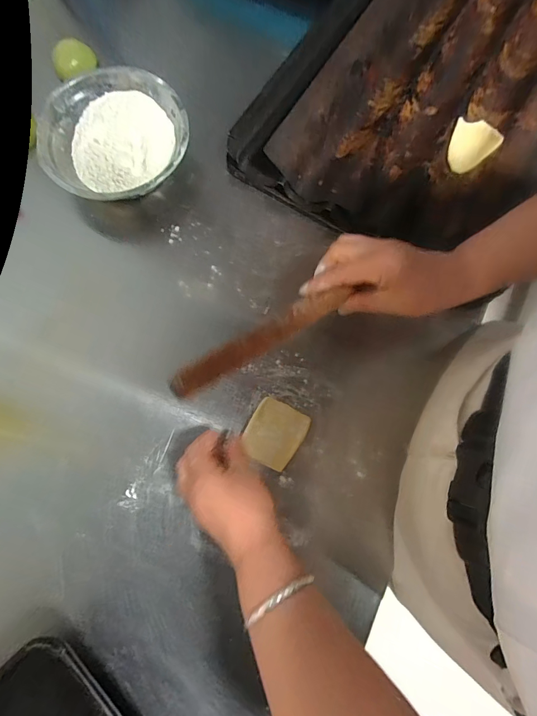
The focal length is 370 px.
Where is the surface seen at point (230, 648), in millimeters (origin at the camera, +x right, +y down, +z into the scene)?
(-39, 301, 386)

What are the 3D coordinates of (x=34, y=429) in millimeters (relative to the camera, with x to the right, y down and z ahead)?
(-479, 147, 765)

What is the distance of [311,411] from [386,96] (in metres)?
0.46

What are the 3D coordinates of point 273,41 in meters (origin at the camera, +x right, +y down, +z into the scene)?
(0.009, -0.586, 0.690)

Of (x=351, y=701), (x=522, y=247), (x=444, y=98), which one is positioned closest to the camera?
(x=351, y=701)

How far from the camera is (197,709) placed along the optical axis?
383 mm

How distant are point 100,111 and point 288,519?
22.34 inches

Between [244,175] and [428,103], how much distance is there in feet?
0.97

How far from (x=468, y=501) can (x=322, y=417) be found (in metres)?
0.20

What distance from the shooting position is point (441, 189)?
1.607ft

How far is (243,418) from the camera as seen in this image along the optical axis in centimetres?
44.4

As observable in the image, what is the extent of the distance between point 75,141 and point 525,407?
0.60 m

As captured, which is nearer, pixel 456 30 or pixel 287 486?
pixel 287 486

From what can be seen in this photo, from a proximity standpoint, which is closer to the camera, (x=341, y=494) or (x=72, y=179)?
(x=341, y=494)

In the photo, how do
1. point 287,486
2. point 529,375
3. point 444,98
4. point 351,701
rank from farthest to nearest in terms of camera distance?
point 444,98, point 287,486, point 351,701, point 529,375

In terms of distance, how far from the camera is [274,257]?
19.46 inches

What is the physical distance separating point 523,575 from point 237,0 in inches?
33.96

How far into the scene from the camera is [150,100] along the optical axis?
497 millimetres

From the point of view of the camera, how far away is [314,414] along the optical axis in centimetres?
44.6

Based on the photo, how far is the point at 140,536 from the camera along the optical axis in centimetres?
41.5

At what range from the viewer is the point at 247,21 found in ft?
2.19

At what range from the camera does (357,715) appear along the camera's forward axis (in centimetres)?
22.7

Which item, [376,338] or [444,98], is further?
[444,98]
